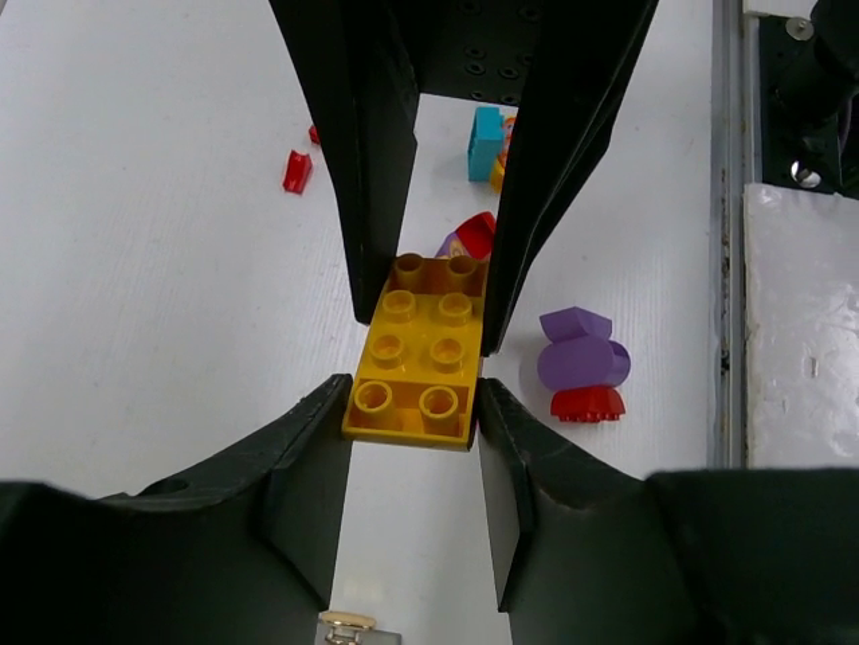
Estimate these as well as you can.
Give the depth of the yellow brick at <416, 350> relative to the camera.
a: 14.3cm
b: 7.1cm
a
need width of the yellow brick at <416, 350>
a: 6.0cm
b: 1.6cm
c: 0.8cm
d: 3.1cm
d
